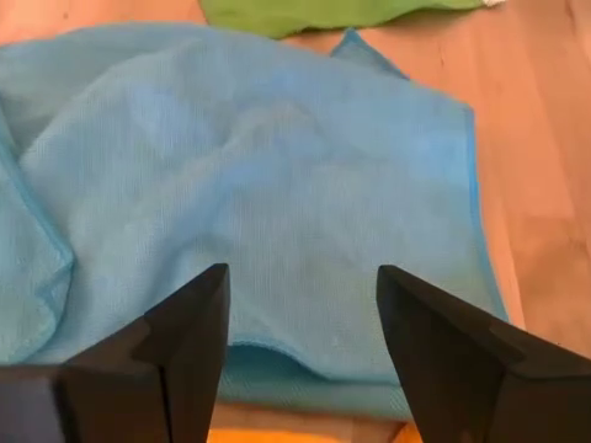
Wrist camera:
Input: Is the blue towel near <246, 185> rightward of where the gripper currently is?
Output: No
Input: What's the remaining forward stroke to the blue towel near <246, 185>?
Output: ~139 millimetres
